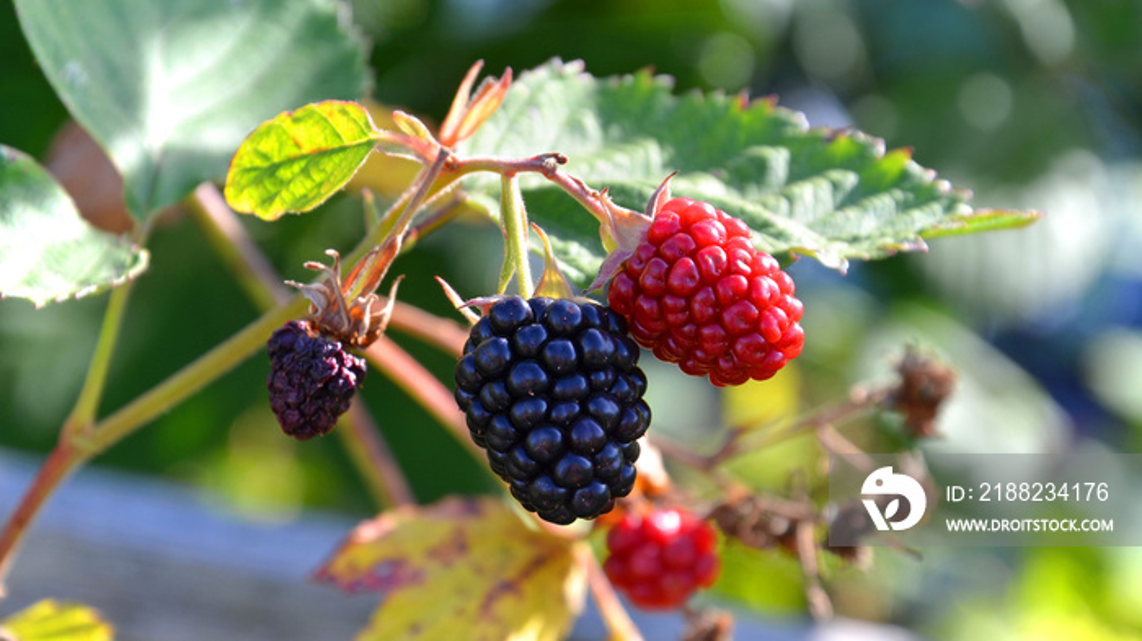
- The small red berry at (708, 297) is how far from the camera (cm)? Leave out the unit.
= 15.6
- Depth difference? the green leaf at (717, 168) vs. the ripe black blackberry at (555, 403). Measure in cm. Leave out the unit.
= 3.6
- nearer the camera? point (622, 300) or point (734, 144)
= point (622, 300)
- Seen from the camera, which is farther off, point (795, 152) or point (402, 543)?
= point (402, 543)
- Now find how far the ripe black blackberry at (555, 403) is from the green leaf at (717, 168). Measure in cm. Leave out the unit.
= 4.9
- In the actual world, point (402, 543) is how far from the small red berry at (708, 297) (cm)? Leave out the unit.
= 8.2
